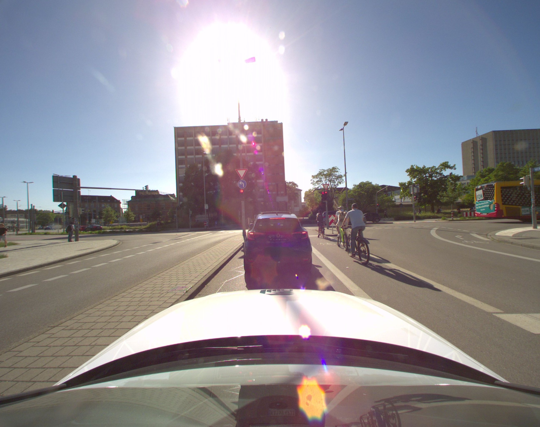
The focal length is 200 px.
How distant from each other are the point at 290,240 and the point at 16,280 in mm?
7916

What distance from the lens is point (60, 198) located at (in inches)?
728

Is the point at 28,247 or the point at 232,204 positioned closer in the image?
the point at 28,247

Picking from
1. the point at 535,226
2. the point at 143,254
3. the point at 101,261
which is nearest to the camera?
the point at 101,261

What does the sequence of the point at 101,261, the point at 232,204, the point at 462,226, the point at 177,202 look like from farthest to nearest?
the point at 177,202, the point at 232,204, the point at 462,226, the point at 101,261

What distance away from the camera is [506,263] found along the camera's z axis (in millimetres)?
5738

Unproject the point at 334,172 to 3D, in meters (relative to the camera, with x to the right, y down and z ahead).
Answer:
(21.31, -13.73, 70.96)

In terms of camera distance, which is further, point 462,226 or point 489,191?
point 489,191

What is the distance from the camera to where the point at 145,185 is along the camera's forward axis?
1056 inches

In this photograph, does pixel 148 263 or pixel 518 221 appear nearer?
pixel 148 263

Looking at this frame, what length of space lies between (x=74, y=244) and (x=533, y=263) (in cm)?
2451

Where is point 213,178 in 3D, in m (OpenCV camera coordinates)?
(-14.87, -8.16, 49.88)

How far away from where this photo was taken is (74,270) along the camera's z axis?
657cm

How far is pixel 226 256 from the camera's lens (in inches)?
270

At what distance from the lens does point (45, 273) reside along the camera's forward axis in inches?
249

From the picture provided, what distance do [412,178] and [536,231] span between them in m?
41.9

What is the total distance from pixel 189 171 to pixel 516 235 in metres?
54.3

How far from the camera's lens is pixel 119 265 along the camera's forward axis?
22.8 feet

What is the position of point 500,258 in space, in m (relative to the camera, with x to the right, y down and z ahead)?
(7.01, 1.41, 6.24)

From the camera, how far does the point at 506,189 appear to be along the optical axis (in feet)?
57.0

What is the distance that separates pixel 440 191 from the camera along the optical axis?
41635 millimetres

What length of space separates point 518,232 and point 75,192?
33087mm

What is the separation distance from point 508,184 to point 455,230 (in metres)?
7.56
